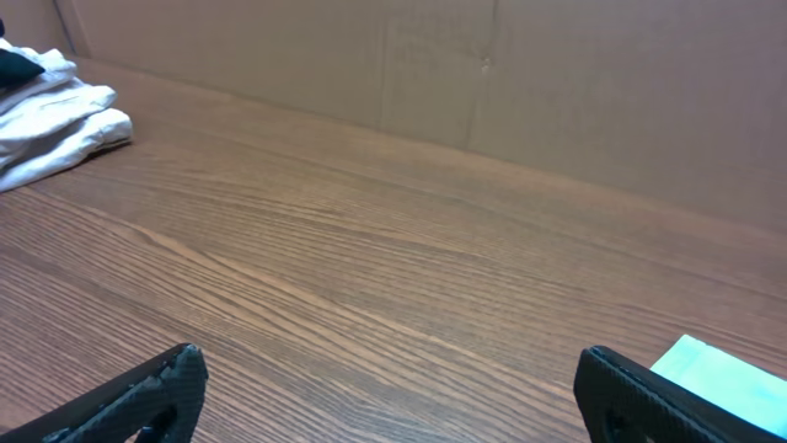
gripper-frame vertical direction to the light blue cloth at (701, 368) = down
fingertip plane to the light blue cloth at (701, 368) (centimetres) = 16.8
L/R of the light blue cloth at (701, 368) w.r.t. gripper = right
